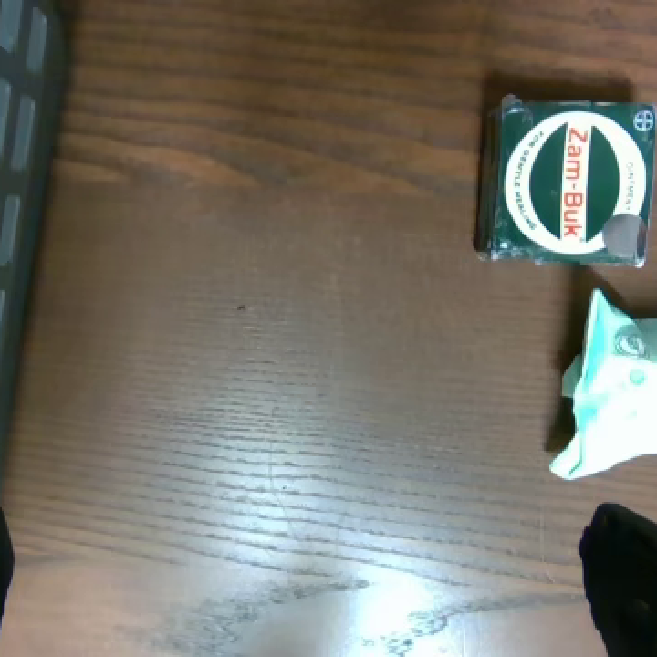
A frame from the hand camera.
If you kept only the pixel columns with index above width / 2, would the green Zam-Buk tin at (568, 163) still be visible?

yes

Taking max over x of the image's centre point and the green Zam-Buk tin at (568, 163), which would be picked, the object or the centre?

the object

